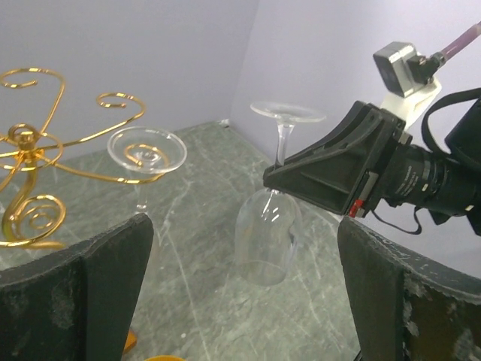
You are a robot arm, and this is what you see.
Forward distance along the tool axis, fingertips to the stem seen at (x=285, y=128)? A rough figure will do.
About 15 centimetres
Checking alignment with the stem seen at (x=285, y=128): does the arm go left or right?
Right
